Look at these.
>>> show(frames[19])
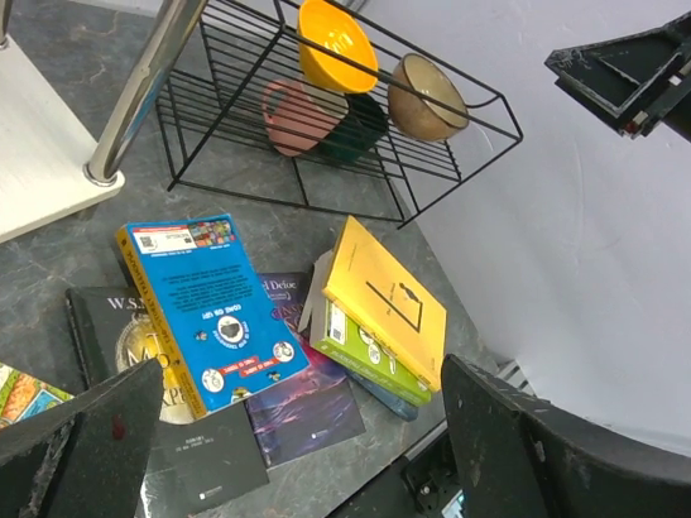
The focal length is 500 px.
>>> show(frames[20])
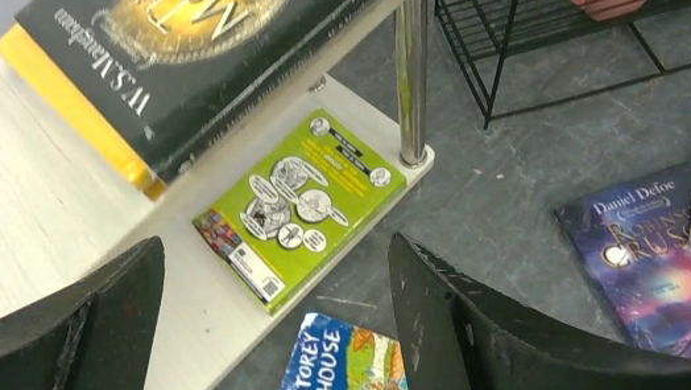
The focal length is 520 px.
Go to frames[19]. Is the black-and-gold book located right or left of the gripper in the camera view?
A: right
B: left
B
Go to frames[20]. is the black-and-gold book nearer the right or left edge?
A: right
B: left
B
